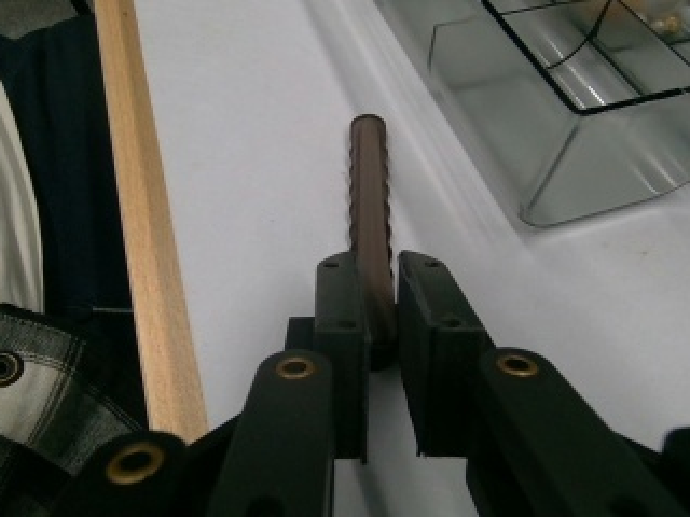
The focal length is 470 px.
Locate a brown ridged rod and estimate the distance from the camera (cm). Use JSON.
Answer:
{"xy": [369, 203], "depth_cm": 12.4}

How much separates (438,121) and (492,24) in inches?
1.86

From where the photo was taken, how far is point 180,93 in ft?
0.524

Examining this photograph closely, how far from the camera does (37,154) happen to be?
0.816 ft

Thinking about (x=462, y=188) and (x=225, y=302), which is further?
(x=462, y=188)

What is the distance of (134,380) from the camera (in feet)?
0.595

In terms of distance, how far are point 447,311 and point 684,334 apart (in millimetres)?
82

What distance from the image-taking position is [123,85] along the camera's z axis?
0.614 feet

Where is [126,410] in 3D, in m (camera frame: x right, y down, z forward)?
(-0.084, 0.058, 0.177)

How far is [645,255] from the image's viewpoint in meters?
0.128

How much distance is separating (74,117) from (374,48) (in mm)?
184

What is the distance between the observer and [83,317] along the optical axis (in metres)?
0.210

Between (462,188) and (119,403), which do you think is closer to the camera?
(462,188)

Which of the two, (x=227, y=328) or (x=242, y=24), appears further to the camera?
(x=242, y=24)

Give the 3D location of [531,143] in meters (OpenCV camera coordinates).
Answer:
(0.043, -0.026, 0.108)

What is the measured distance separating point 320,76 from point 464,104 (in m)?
0.056

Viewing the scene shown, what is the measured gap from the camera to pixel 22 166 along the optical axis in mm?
242

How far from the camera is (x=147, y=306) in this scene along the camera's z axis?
13.5cm
